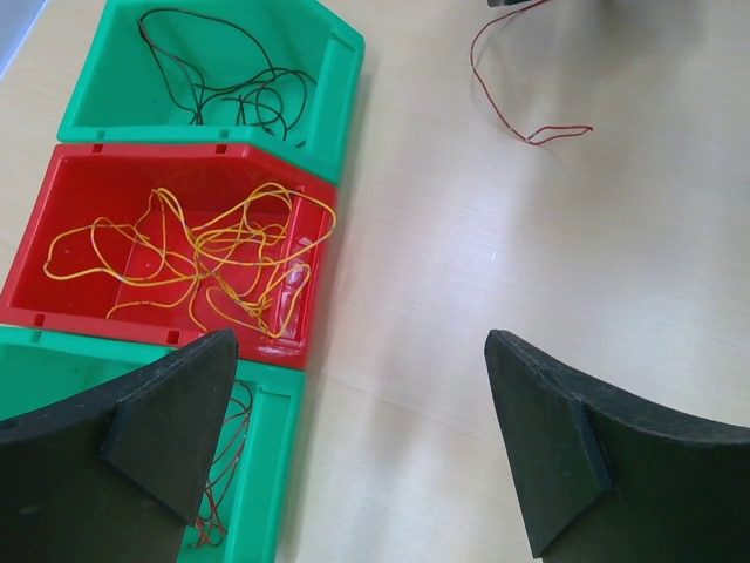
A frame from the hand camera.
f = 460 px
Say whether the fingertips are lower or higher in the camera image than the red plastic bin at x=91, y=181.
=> lower
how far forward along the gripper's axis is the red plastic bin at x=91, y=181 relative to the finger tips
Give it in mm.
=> 168
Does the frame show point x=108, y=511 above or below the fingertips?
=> below
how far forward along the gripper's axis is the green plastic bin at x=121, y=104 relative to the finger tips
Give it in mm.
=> 229
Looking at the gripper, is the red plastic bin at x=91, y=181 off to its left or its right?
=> left
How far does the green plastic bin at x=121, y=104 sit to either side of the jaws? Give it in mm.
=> 180 left
